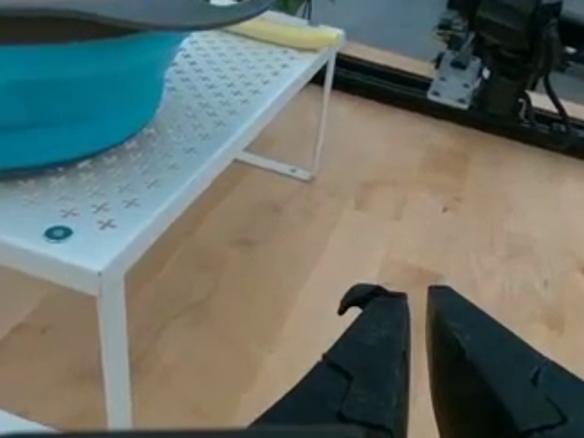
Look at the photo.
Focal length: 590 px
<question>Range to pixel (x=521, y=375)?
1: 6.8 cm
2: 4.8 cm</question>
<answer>1</answer>
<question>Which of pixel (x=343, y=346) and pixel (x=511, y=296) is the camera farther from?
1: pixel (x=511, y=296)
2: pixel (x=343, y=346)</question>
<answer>1</answer>
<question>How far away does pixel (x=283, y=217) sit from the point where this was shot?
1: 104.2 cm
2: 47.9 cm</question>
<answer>2</answer>
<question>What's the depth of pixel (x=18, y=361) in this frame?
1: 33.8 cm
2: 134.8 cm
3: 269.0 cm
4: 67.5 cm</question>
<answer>1</answer>
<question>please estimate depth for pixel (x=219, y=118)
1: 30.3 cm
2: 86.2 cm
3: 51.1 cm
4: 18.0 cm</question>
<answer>1</answer>
